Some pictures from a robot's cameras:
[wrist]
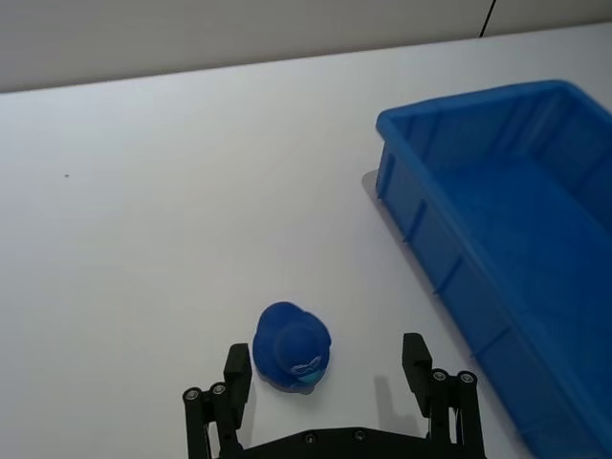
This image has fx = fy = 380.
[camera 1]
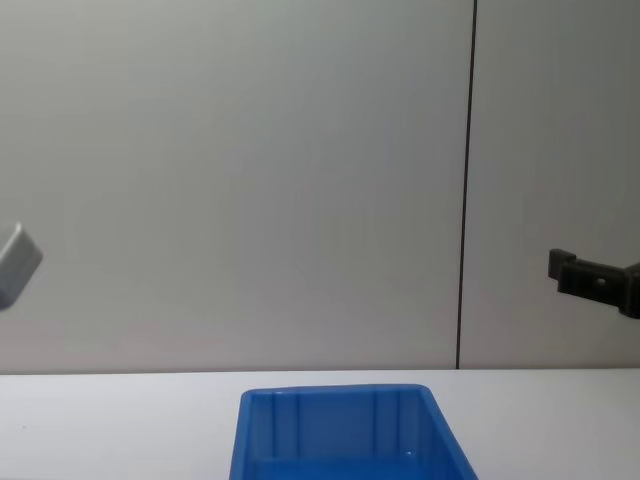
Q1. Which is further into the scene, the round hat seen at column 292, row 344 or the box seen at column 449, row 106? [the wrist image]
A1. The box.

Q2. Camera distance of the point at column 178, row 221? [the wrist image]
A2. About 0.283 metres.

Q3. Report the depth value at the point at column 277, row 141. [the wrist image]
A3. About 0.347 metres.

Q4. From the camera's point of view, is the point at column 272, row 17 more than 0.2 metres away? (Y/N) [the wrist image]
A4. Y.

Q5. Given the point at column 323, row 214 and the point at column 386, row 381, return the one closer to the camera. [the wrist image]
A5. The point at column 386, row 381.

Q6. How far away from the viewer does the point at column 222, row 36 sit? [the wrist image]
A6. About 0.404 metres.

